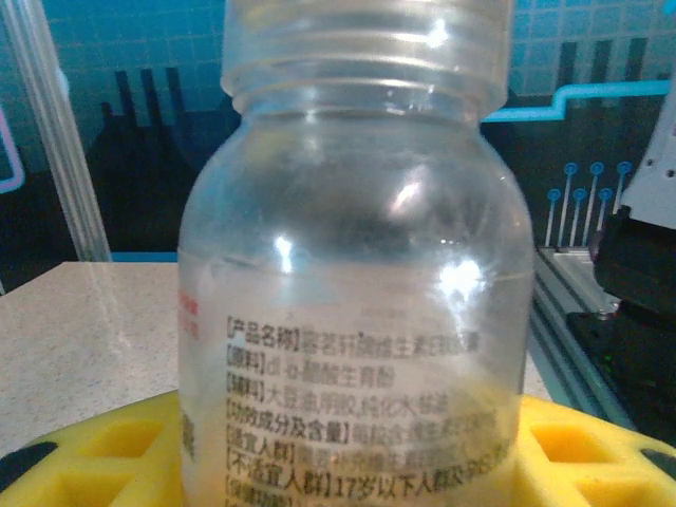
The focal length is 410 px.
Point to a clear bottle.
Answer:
[354, 285]

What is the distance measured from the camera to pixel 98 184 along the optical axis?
2.344ft

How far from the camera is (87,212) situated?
713 millimetres

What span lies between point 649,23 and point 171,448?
0.694 meters

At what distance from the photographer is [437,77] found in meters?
0.053

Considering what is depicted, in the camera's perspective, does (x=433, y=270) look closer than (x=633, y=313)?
Yes

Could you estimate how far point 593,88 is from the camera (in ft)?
1.813

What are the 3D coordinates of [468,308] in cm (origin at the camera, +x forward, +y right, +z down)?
(5.1, 1.6, 0.7)

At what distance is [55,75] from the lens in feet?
2.100

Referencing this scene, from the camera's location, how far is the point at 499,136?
1.951 feet

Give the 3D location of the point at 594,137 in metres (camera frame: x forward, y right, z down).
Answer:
(0.576, 0.363, -0.163)

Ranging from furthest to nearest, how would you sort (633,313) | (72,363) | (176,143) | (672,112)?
1. (176,143)
2. (72,363)
3. (633,313)
4. (672,112)

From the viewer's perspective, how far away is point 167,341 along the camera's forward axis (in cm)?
46.3

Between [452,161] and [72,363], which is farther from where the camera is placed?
[72,363]

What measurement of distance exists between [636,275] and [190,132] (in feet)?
2.031

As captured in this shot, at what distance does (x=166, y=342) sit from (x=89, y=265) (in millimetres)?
329

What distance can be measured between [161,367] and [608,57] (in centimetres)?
66.6

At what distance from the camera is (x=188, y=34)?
606 mm
